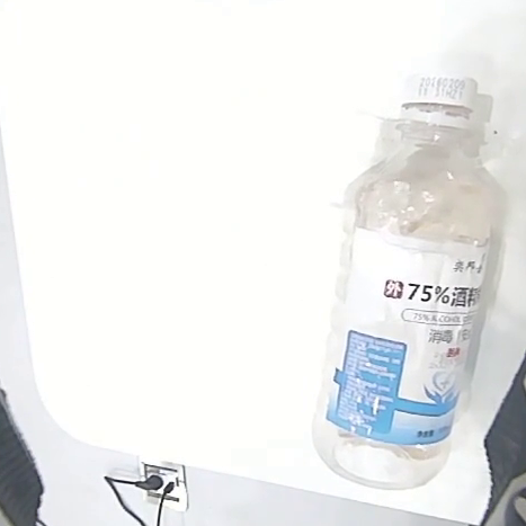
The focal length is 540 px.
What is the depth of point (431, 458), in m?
0.245
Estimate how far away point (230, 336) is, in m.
0.328
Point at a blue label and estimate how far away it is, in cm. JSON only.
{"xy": [370, 407], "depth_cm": 23.4}
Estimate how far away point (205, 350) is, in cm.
33.7
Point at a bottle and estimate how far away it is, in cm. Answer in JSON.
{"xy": [425, 212], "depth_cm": 21.2}
